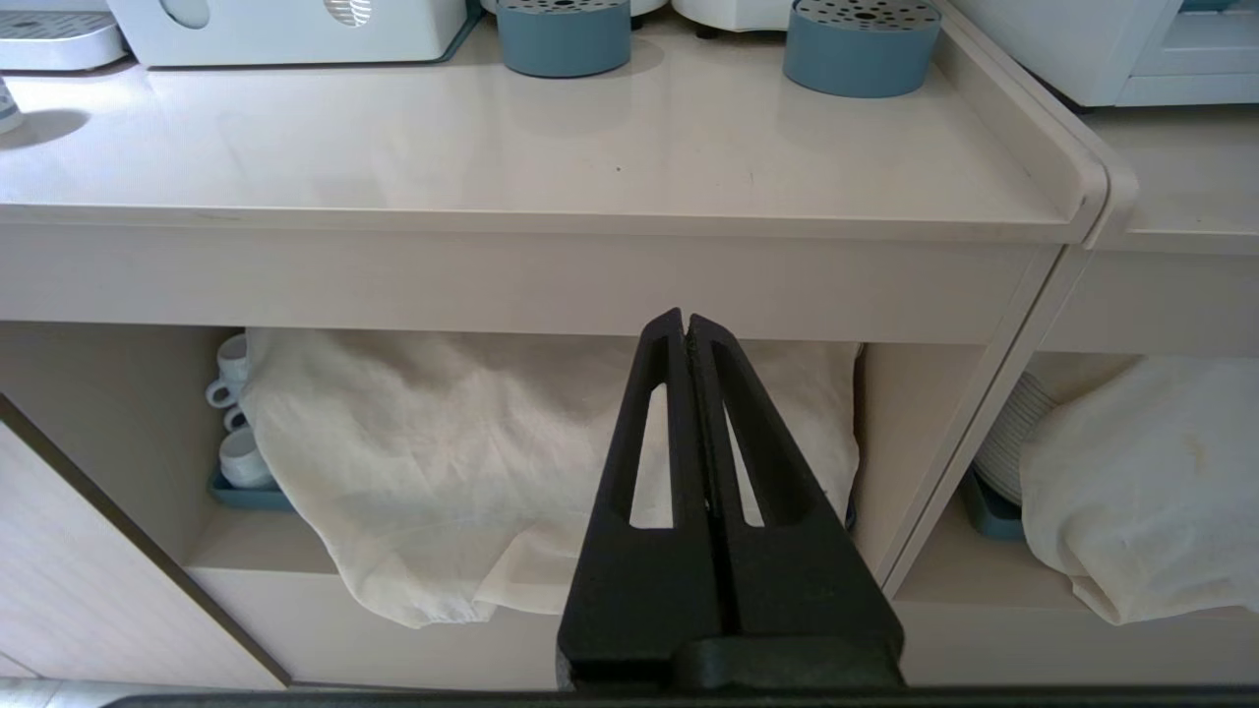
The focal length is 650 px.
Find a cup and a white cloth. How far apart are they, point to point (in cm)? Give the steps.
Cup: at (242, 463), depth: about 77.8 cm
White cloth: at (435, 434), depth: about 71.1 cm
Gap in the image plane: about 25.9 cm
Depth gap = 77.8 - 71.1 = 6.7 cm
Distance = sqrt(gap in the image plane^2 + depth gap^2) = sqrt(25.9^2 + 6.7^2) = 26.8 cm
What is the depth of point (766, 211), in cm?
38.6
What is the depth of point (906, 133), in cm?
46.3
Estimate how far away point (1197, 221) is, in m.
0.377
